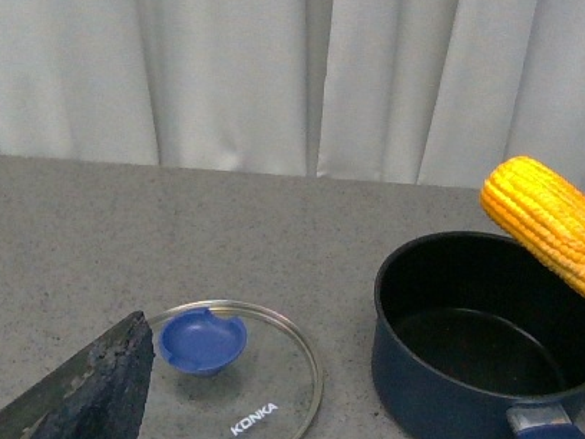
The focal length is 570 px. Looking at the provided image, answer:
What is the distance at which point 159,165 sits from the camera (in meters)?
0.739

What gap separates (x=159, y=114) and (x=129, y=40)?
94 millimetres

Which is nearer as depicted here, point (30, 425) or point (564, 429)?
point (30, 425)

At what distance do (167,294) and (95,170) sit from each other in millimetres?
262

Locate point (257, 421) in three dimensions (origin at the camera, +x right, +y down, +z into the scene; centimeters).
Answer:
(-2.5, 14.4, 40.9)

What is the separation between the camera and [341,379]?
0.445 m

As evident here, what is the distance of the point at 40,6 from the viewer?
0.639 metres

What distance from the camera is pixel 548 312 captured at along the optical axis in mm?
452

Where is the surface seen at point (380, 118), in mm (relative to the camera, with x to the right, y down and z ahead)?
(103, -117, 661)

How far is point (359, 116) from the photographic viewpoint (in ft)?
2.156

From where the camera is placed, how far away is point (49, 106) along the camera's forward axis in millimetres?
706

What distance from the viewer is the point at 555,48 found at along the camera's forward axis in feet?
1.993

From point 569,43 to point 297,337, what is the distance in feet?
1.414

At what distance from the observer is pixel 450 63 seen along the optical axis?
0.607 metres

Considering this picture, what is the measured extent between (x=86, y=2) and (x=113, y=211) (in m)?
0.225

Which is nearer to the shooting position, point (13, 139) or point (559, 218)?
point (559, 218)

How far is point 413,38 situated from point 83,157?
429 millimetres

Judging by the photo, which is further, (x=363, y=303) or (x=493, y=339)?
(x=363, y=303)

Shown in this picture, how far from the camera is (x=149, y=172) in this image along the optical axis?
71.4 cm

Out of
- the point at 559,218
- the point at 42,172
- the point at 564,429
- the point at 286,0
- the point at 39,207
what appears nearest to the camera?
the point at 564,429

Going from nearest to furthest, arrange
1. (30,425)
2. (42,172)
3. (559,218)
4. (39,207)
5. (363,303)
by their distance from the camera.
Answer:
1. (30,425)
2. (559,218)
3. (363,303)
4. (39,207)
5. (42,172)

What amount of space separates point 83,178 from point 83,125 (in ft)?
0.219

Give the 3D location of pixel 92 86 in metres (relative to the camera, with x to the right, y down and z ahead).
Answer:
(-0.231, -0.154, 0.683)
